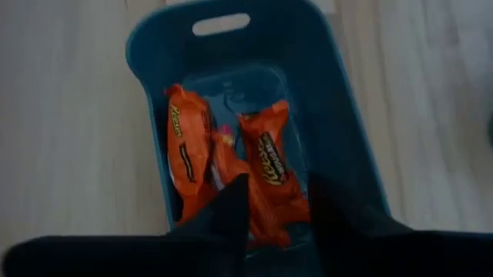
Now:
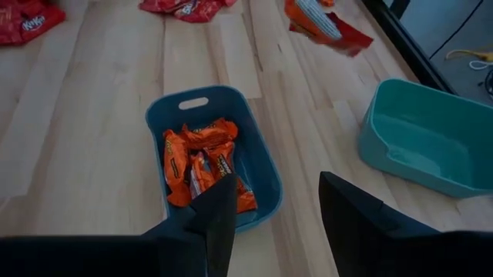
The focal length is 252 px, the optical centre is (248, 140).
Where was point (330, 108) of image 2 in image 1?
[454, 46]
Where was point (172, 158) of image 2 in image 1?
[183, 144]
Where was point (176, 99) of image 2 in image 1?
[189, 16]
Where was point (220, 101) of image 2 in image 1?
[272, 22]
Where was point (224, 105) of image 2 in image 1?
[278, 32]
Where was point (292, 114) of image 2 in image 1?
[386, 52]
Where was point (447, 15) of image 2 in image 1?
out of view
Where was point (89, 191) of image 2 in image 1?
[55, 168]
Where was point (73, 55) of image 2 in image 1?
out of view
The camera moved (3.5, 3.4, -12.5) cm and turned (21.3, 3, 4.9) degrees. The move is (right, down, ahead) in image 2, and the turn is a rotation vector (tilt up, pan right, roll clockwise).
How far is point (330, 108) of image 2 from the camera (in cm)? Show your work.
In image 1: (454, 46)
Lens distortion: small
Corrected for the turn = (454, 46) rotated by (-21.3, -3, -4.9) degrees = (415, 131)
Disparity in x = 415 - 330 = 85 px
Pixels from centre = 415 - 248 = 167 px
Depth = (focal length * move right - pixels from centre * move ahead) / disparity = (252 * 3.5 - 167 * (-12.5)) / 85 = (882 - (-2087.5)) / 85 = 2969.5 / 85 = 34.9 cm
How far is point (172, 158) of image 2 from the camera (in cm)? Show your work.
In image 1: (183, 144)
Lens distortion: small
Corrected for the turn = (183, 144) rotated by (-21.3, -3, -4.9) degrees = (167, 251)
Disparity in y = 251 - 158 = 93 px
Pixels from centre = 251 - 140 = 111 px
Depth = (focal length * move down - pixels from centre * move ahead) / disparity = (252 * 3.4 - 111 * (-12.5)) / 93 = (856.8 - (-1387.5)) / 93 = 2244.3 / 93 = 24.1 cm
